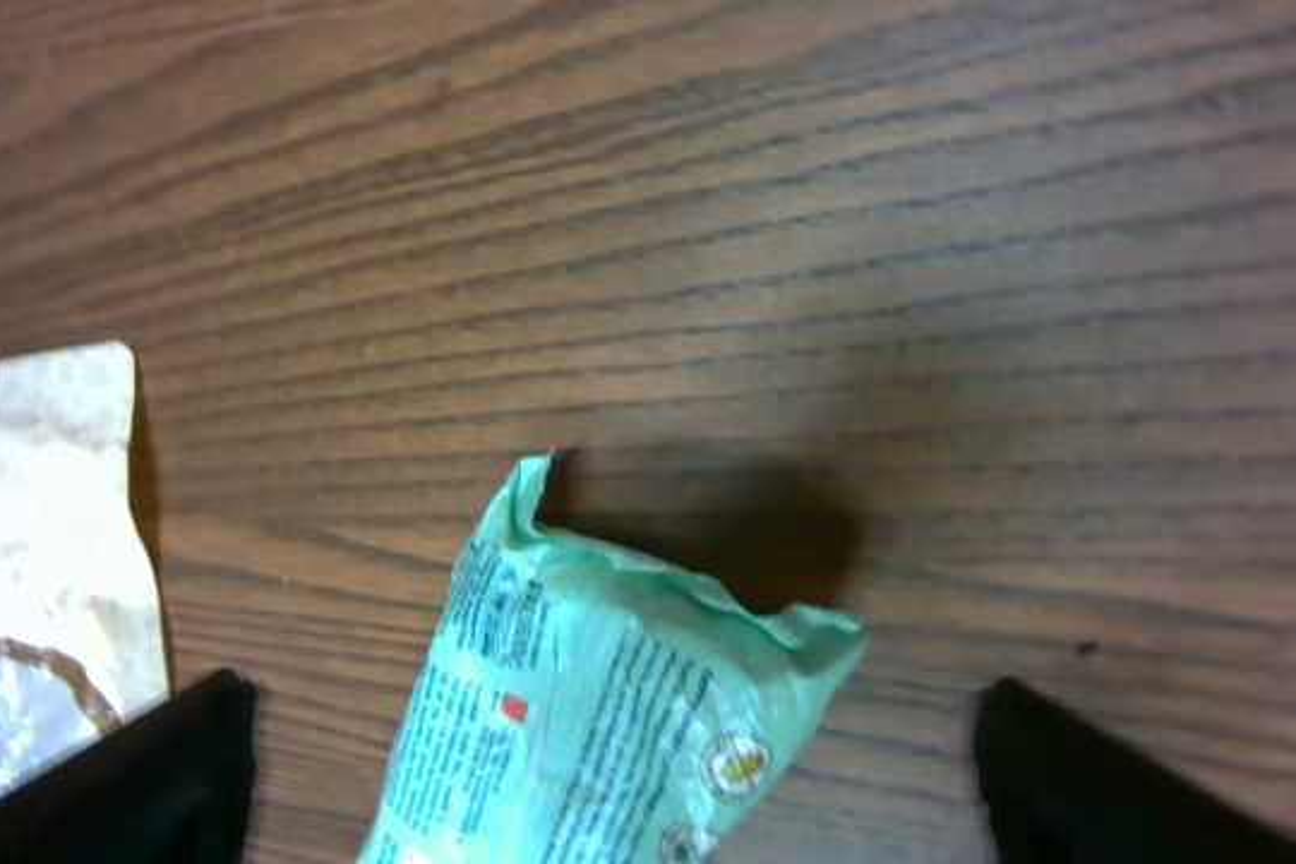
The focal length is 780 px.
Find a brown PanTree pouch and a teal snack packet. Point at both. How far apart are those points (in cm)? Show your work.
Brown PanTree pouch: pixel (22, 668), depth ≈ 19.6 cm
Teal snack packet: pixel (620, 704), depth ≈ 13.1 cm
Difference in the image plane ≈ 15.4 cm
Depth difference = 19.6 - 13.1 = 6.5 cm
Straight-line distance = √(difference in the image plane² + depth difference²) = √(15.4² + 6.5²) = 16.7 cm
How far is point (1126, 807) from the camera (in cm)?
6.6
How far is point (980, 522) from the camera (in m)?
0.15
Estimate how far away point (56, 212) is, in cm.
20.7
